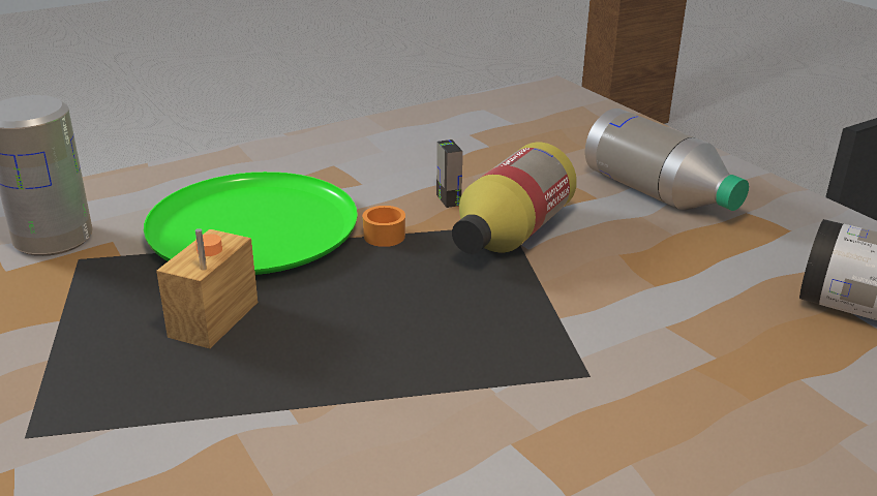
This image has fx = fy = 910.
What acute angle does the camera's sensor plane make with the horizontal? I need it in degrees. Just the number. 60
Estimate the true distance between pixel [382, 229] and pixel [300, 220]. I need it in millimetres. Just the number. 87
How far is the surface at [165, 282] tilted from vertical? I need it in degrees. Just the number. 0
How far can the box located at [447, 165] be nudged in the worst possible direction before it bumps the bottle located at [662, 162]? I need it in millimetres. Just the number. 137
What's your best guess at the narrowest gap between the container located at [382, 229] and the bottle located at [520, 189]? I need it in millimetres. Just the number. 48
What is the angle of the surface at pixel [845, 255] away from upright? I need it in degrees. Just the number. 44
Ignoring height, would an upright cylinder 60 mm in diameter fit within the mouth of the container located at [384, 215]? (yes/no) no
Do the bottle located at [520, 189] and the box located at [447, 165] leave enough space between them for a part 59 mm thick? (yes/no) no
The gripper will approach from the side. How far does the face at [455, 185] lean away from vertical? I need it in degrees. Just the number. 0
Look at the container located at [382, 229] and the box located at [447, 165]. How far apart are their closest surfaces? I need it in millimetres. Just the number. 60
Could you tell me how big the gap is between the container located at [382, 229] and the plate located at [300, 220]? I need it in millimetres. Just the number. 6
